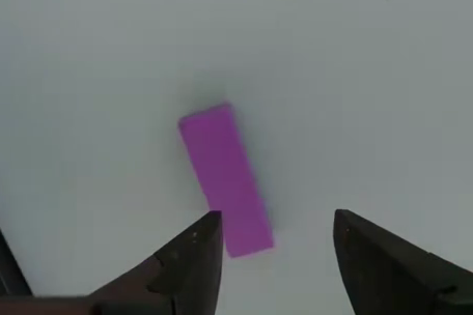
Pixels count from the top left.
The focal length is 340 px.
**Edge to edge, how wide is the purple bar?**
approx. 25 millimeters

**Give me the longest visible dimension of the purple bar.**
approx. 73 millimeters

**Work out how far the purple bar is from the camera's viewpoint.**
approx. 156 millimeters

